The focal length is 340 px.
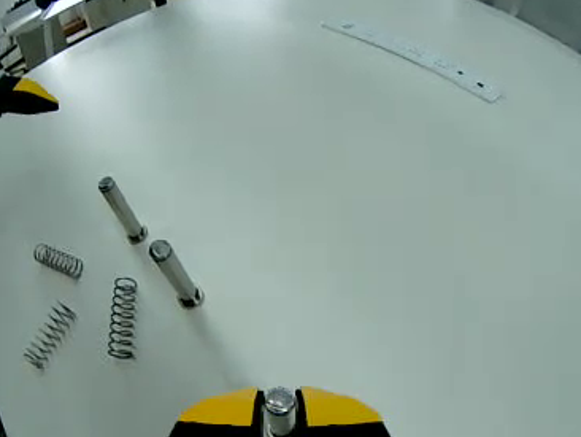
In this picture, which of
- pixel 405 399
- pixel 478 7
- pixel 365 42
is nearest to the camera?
pixel 405 399

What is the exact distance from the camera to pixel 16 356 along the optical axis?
173 millimetres

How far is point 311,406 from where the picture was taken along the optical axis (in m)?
0.09

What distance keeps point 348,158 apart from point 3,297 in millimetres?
326

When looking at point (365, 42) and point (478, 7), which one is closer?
point (365, 42)

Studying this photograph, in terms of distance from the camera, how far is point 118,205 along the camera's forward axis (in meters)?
0.20

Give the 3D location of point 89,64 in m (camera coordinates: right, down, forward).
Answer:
(-0.355, -0.280, 0.475)

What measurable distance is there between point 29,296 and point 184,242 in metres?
0.14

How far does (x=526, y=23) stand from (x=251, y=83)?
2.768ft

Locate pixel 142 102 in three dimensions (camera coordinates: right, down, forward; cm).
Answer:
(-17.8, -14.2, 36.1)

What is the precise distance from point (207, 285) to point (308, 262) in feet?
0.23

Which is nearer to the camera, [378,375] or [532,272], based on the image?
[378,375]

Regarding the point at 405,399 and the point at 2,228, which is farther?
the point at 2,228

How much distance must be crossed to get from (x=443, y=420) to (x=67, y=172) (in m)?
0.39

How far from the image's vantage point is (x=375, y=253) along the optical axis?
22.3cm

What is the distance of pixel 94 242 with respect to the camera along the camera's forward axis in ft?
0.78

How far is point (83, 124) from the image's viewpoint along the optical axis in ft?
1.13

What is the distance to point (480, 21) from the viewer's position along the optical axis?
569 mm

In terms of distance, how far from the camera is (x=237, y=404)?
9.0 cm

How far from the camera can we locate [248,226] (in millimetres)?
240

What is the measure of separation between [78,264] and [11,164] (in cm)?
24.1

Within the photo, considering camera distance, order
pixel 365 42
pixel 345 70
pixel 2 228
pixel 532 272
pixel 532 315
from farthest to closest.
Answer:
pixel 365 42 > pixel 345 70 > pixel 2 228 > pixel 532 272 > pixel 532 315

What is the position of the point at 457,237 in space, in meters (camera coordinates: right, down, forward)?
(0.125, 0.013, 0.228)
